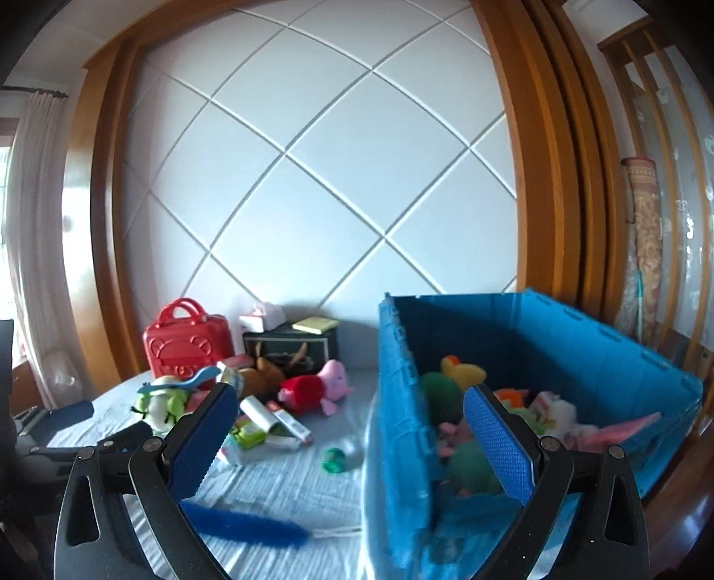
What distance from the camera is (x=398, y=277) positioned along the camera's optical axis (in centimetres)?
84.5

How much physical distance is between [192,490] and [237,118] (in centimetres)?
102.8

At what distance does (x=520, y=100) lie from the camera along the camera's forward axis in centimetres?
55.7

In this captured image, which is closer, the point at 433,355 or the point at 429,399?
the point at 429,399

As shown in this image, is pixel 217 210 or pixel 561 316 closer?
pixel 561 316

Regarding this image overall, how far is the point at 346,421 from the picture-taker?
64.5 cm

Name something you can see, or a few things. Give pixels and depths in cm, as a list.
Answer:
- blue crate [580,353]: 38.8 cm
- small green roll [334,460]: 47.9 cm
- blue fuzzy brush [243,524]: 33.0 cm

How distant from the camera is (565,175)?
57.3 centimetres

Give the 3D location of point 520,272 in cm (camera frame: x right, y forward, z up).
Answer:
(52.5, 74.0, 10.1)

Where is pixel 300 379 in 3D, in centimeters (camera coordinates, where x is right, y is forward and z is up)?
(-12.9, 67.0, -19.0)

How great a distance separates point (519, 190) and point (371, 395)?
761 millimetres

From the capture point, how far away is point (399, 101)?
695 mm

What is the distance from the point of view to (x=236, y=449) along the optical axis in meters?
0.515

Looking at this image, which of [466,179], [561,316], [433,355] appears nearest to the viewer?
[561,316]

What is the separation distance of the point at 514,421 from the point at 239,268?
0.913 metres

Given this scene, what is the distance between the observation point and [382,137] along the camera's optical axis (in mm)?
734

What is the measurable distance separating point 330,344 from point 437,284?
1.248 ft

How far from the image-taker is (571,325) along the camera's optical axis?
42.6 cm
